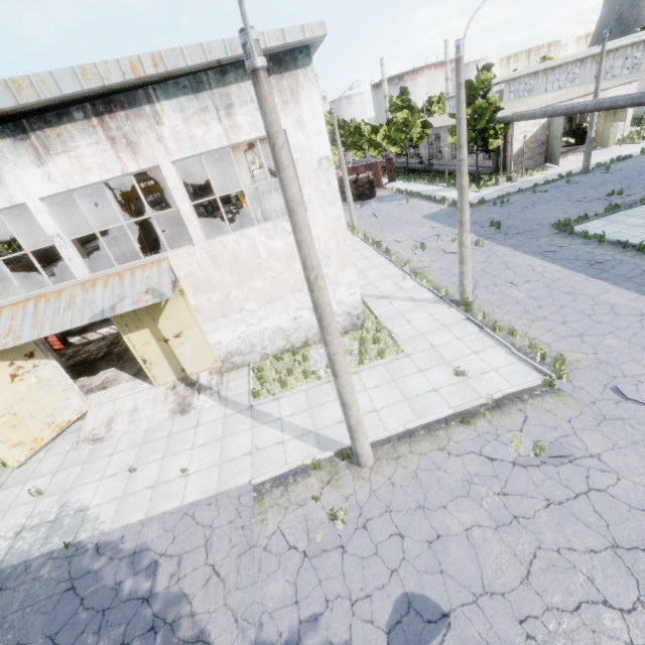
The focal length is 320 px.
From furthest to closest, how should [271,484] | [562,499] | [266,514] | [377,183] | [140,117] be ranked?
[377,183], [140,117], [271,484], [266,514], [562,499]

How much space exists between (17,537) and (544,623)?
1302 centimetres

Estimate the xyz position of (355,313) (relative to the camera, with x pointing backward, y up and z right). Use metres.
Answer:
(-13.79, 0.37, 1.40)

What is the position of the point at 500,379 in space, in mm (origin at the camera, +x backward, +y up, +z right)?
(-9891, -1746, 5455)

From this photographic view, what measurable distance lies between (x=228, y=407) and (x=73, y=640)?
21.1 ft

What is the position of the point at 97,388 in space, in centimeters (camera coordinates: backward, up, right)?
(-1453, -297, -1015)

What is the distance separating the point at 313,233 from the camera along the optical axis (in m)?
11.9

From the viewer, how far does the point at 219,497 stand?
8750mm

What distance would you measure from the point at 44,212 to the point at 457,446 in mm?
13823

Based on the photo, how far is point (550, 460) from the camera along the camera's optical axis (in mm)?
7434

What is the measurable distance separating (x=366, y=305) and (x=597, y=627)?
12317mm

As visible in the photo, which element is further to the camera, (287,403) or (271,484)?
(287,403)

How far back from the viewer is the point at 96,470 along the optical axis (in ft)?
35.3

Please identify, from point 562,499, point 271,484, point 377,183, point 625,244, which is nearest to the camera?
point 562,499

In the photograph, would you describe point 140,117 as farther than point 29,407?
No

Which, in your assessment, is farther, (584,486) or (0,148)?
(0,148)

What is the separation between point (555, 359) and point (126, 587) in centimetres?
1264

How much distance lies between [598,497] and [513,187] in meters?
27.5

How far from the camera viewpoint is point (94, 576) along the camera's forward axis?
7727 mm

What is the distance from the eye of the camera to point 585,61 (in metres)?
42.8

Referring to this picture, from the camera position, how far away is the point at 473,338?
11859 millimetres

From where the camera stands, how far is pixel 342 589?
20.8ft

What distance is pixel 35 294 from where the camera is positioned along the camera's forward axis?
10883 mm
